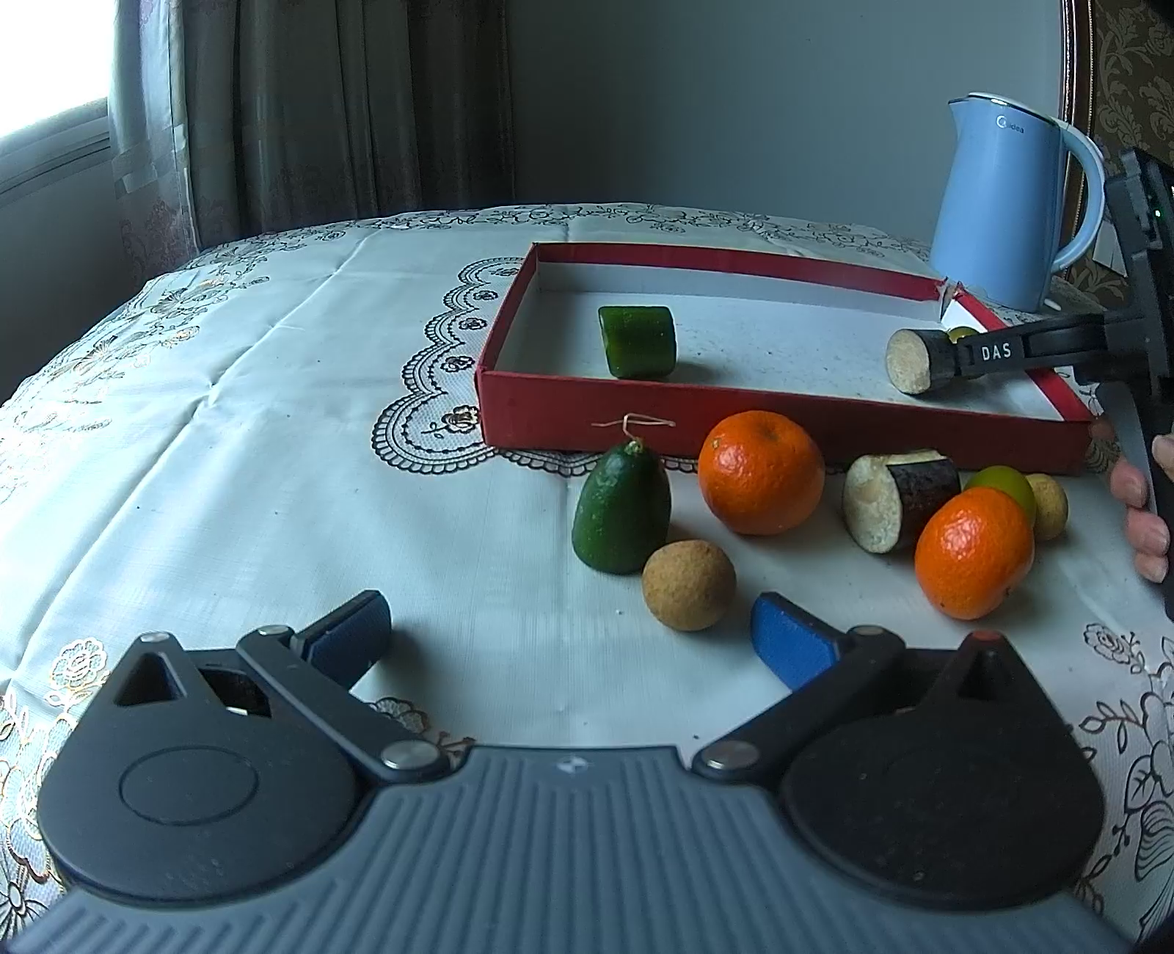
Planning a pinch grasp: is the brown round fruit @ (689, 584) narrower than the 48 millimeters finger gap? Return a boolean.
true
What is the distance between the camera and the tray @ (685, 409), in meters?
0.195 meters
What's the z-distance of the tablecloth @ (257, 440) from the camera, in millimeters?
225 millimeters
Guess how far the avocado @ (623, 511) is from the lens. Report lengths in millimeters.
158 millimeters
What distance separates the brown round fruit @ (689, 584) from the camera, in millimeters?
142 millimeters
